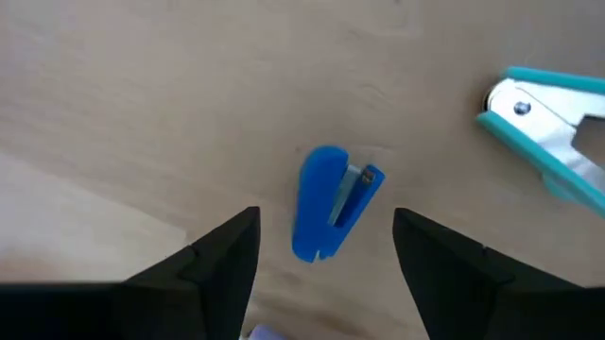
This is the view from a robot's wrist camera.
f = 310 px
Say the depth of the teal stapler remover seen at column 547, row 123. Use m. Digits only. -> 0.097
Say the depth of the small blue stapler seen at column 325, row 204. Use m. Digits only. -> 0.102
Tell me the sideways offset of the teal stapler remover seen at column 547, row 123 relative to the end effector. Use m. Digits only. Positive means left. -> -0.068
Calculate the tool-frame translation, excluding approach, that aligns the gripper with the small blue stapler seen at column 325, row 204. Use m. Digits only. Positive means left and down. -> 0.003, -0.009
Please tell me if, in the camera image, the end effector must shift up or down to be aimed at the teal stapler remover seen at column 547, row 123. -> up
